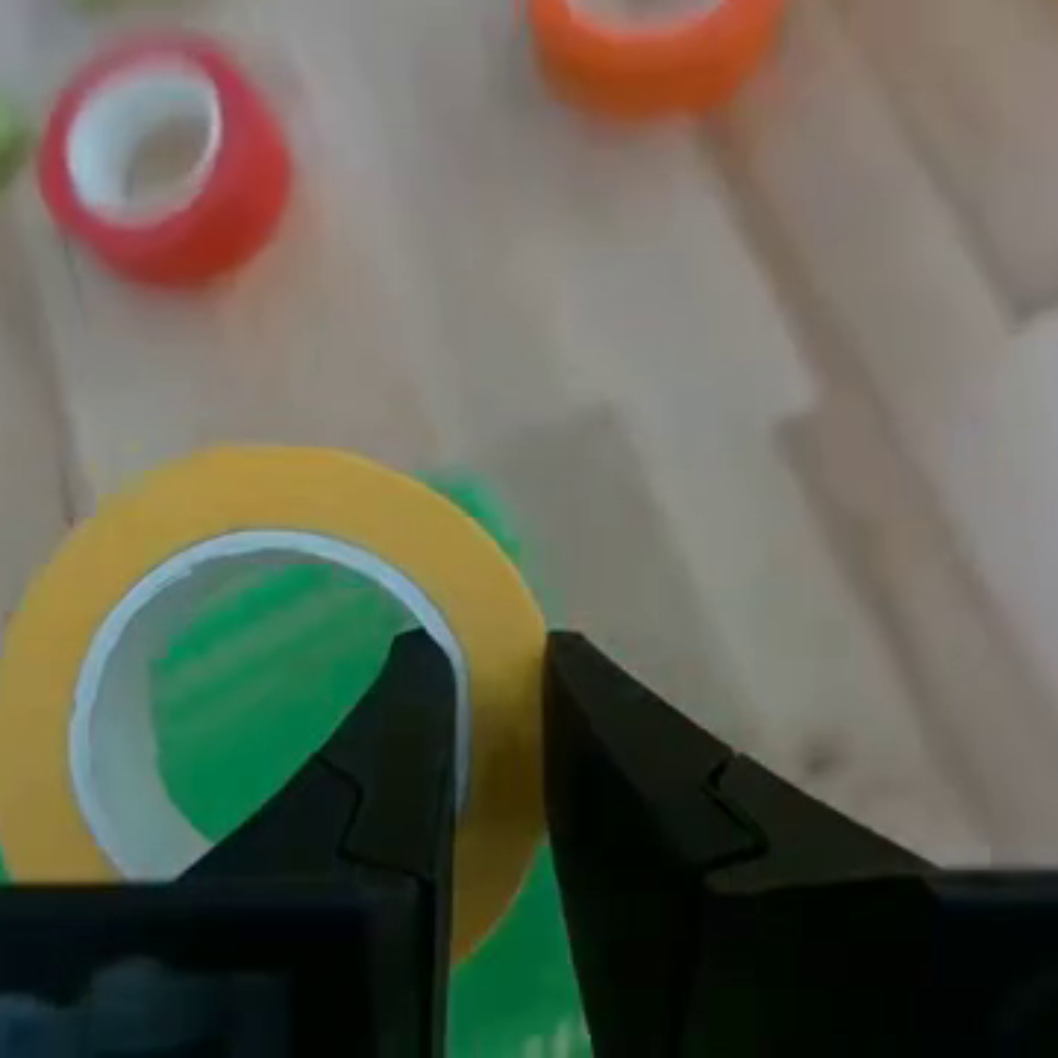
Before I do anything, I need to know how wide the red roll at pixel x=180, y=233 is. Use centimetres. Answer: I'd put it at 5.9 cm.
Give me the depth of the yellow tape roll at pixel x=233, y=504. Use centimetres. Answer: It's 11.0 cm away.
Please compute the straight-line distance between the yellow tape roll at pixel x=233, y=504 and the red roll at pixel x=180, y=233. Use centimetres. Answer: I'd say 15.0 cm.
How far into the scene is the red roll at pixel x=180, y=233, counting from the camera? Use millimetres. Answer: About 237 mm from the camera.
